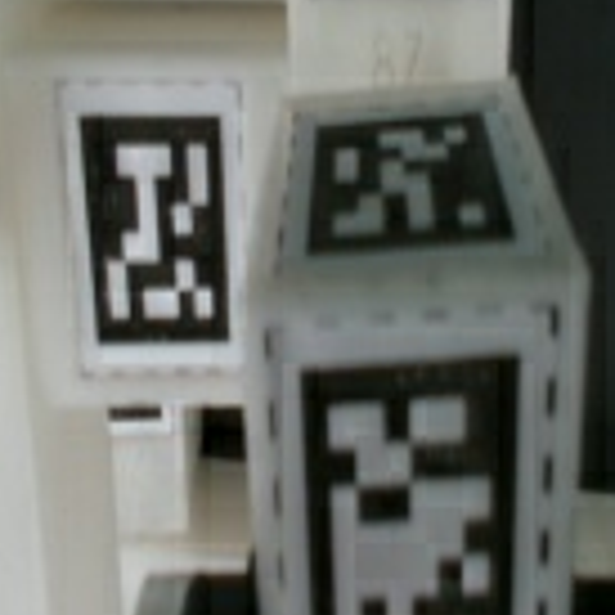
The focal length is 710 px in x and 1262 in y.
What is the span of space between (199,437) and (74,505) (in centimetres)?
9.1

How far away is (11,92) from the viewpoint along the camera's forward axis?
102 millimetres

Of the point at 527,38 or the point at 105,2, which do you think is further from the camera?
the point at 527,38

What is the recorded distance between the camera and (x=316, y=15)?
96 millimetres

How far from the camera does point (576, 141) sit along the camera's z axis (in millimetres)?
197

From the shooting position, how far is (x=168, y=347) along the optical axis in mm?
110

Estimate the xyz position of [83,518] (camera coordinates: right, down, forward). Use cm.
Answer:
(-4.0, 2.1, 13.2)

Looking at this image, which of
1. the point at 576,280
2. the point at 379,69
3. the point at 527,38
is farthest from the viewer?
the point at 527,38

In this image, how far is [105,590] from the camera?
143 millimetres

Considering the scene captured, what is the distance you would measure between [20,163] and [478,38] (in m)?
0.065

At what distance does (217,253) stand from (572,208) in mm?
133

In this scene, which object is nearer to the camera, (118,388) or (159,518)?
(118,388)

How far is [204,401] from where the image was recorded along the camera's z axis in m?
0.111

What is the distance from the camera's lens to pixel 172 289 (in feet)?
0.352

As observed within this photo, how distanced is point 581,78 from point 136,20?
0.443 ft

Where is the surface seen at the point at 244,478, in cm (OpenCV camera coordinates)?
(-1.9, 2.9, 21.7)

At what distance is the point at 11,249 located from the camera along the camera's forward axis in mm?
106
